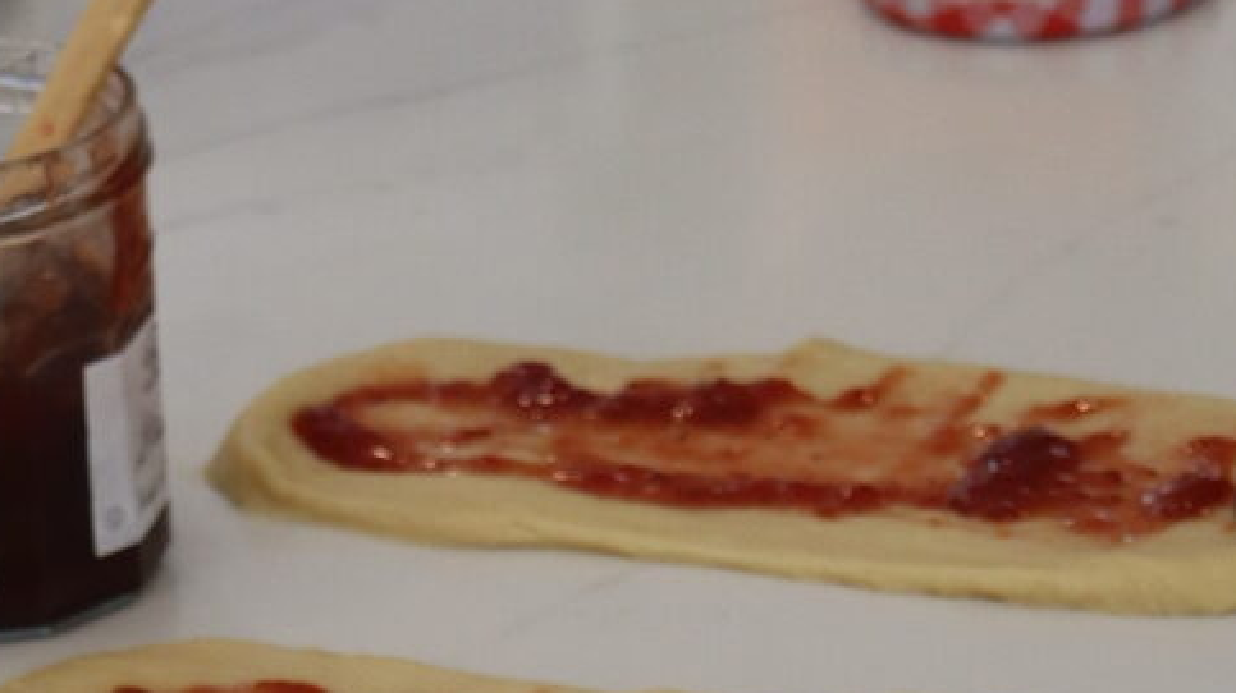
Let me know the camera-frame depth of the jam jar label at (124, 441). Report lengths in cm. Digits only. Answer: 97.1
